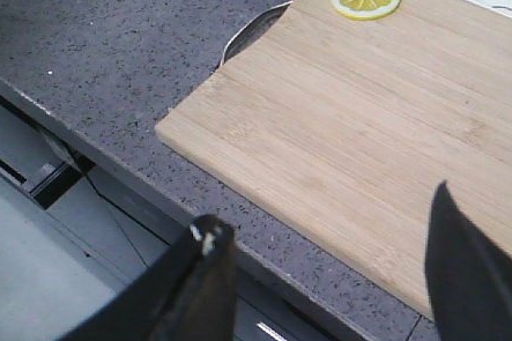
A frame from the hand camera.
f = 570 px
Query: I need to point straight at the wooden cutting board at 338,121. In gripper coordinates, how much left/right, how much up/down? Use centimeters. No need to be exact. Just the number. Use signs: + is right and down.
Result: +1, +8
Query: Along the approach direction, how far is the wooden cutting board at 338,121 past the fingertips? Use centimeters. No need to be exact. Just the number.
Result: 27
